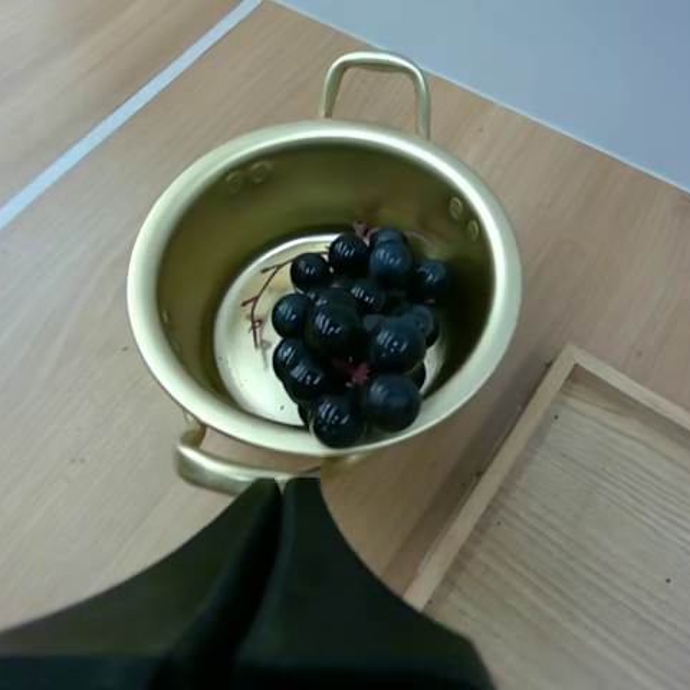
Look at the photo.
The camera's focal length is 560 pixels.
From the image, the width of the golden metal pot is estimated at sixteen centimetres.
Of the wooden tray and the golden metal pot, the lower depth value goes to the wooden tray.
